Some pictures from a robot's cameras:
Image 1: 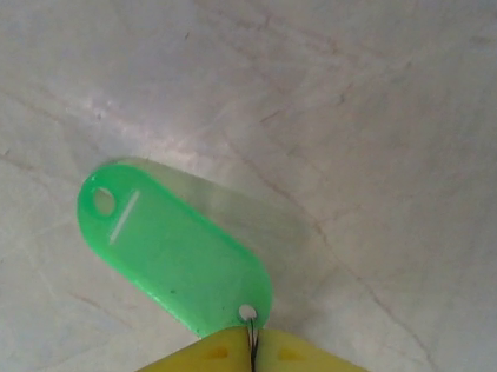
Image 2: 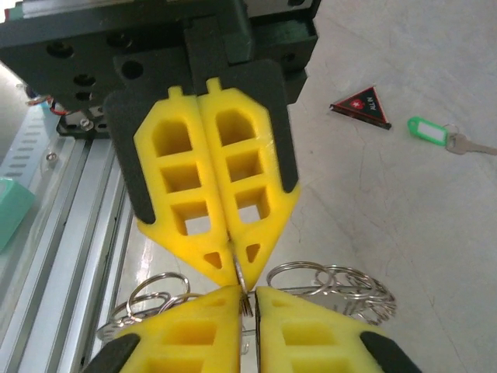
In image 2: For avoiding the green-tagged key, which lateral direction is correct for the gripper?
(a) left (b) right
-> a
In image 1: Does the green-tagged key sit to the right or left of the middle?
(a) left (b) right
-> a
